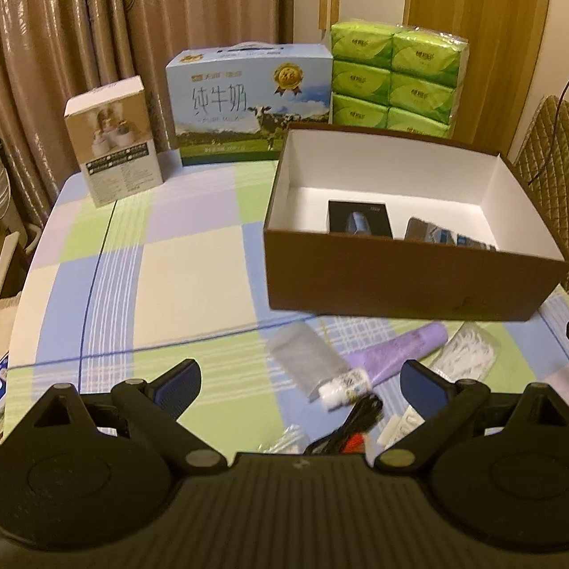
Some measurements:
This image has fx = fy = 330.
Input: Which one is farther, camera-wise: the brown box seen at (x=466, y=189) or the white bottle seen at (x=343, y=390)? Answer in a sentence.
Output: Between the brown box seen at (x=466, y=189) and the white bottle seen at (x=343, y=390), the greater distance from the camera belongs to the brown box.
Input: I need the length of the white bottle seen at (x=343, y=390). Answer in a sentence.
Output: Along its longest axis, the white bottle seen at (x=343, y=390) measures 1.9 inches.
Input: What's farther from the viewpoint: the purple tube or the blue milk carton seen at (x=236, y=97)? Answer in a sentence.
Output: In this photo, of the purple tube and the blue milk carton seen at (x=236, y=97), the more distant one is the blue milk carton.
